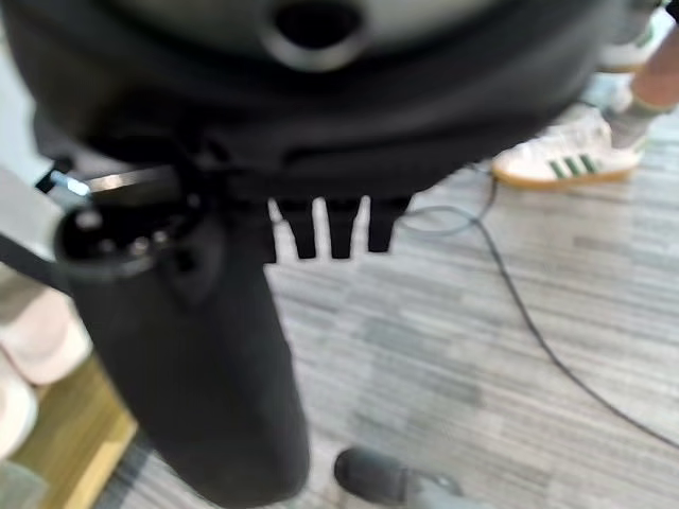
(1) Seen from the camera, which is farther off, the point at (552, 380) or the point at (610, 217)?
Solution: the point at (610, 217)
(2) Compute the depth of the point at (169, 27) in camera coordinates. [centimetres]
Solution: approximately 4.8 cm
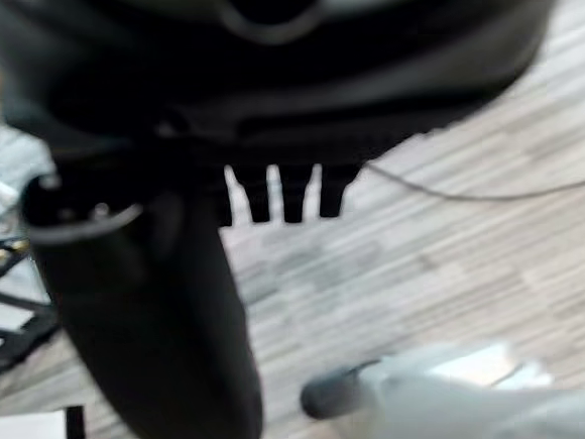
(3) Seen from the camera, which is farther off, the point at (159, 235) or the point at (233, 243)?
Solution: the point at (233, 243)
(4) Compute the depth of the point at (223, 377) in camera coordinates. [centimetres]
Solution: approximately 7.8 cm
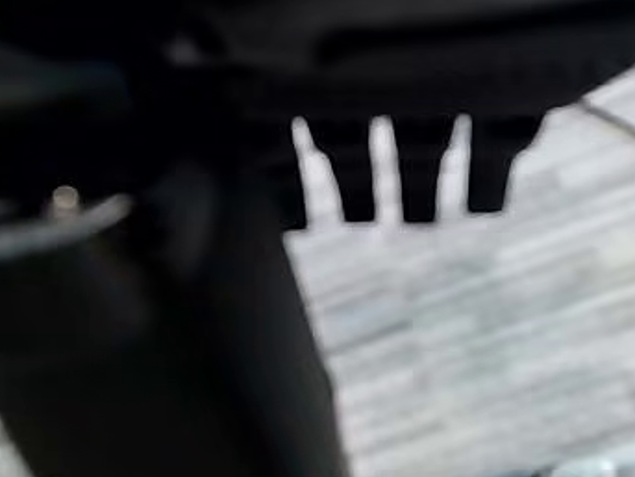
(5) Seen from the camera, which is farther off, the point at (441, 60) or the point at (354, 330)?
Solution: the point at (354, 330)
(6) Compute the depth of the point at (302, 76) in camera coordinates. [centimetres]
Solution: approximately 6.4 cm
